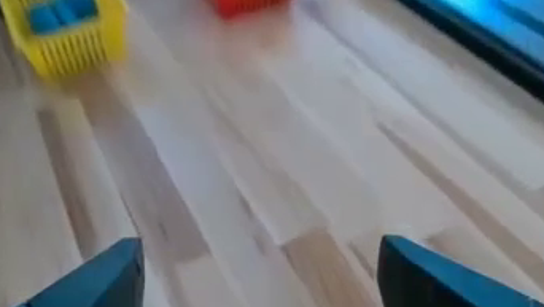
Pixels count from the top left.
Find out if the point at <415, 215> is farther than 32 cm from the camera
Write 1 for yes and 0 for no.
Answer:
1
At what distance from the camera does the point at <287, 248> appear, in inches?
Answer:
15.1 in
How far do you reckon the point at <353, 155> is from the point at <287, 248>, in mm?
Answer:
111 mm
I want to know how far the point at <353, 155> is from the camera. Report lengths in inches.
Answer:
17.6 in
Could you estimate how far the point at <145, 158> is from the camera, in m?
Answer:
0.445 m
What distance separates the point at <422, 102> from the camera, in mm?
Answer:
493 mm
